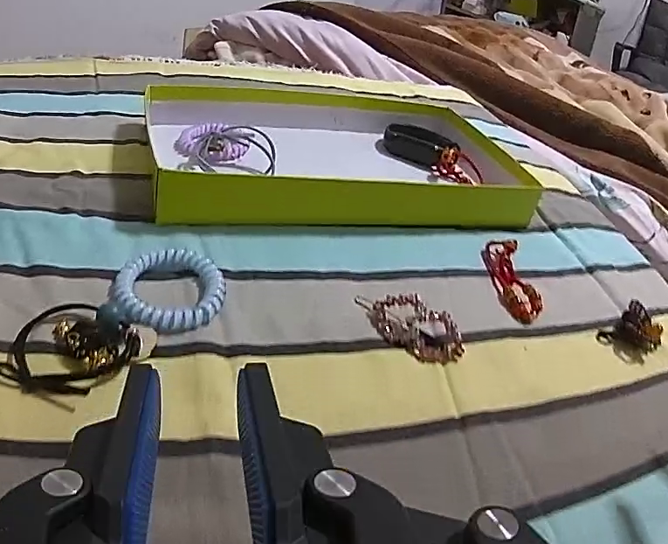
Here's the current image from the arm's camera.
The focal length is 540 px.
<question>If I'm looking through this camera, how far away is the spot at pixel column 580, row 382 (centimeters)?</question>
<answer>27.3 centimeters</answer>
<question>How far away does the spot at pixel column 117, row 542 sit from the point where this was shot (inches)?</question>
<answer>2.6 inches</answer>
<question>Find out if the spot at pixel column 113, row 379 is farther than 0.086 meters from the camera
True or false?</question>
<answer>true</answer>
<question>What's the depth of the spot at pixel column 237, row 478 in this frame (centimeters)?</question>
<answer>18.3 centimeters</answer>
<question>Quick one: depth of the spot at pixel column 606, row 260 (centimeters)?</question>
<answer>39.0 centimeters</answer>
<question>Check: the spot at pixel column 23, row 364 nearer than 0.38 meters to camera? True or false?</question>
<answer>true</answer>
